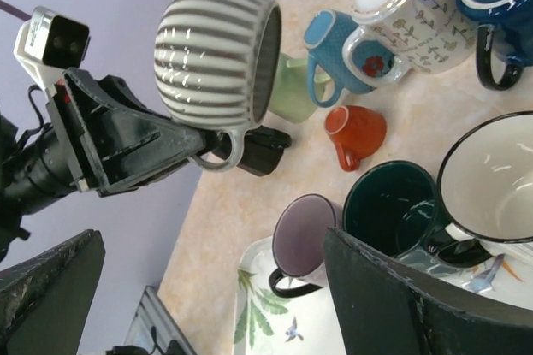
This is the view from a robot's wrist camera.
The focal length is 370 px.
(1) If a marble started at the handle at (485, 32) and rolled straight toward the right edge of the photo, would it cross the photo's centre line?
Options: no | yes
Solution: no
(2) From the camera's view, which side of the orange cup should you push, left or right, to slide it toward the dark blue mug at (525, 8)?
Options: right | left
Solution: left
(3) Listing them right to left as the camera sees them, which should I name first, the orange cup or the handle?
Options: the orange cup | the handle
Solution: the handle
(4) Compared with the orange cup, does the dark blue mug need the focus ring turned more toward infinity?
Options: yes | no
Solution: no
(5) To close the horizontal gap between the dark blue mug and the gripper by moving only the gripper, should it be shifted left or right?
Options: right | left
Solution: right
